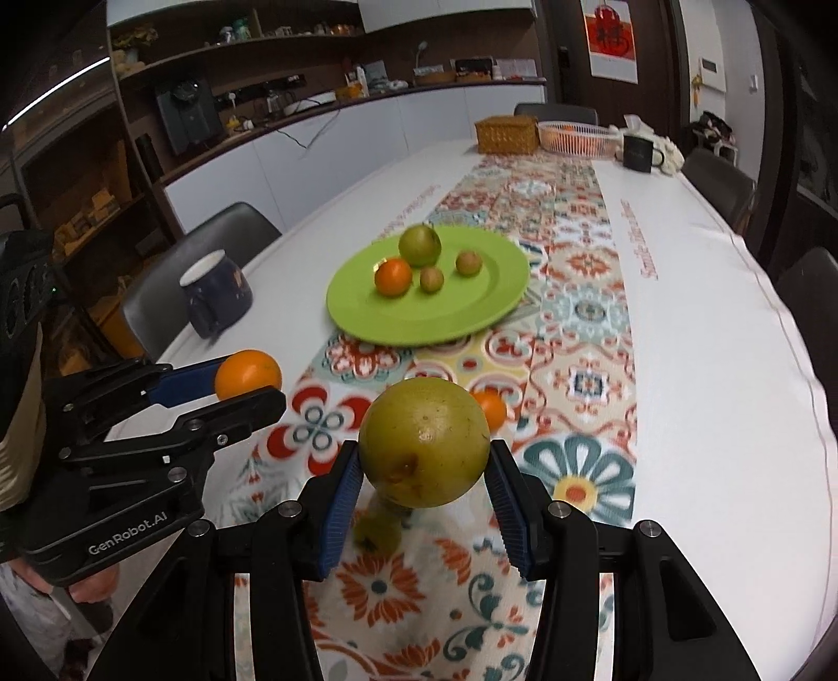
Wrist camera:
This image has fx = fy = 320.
If you cut the photo vertically between the large green fruit at [423, 438] and the black mug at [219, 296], would the black mug be on the left-hand piece?
=> Yes
Is the black mug's pixel column index in the image lower than the large green fruit at [423, 438]'s?
=> Yes
Does a band rising from the image's bottom edge touch the black mug before it touches the large green fruit at [423, 438]?
=> No
Starting a slow downward pan at the top of the picture, which would a viewer see before the other: the large green fruit at [423, 438] or the black mug?
=> The black mug
To centre the white basket at [565, 138] by trimming the frame, which side should I trim, right or left?
=> Left
Which of the large green fruit at [423, 438] or the black mug would need the larger backdrop to be photographed in full?
=> The black mug
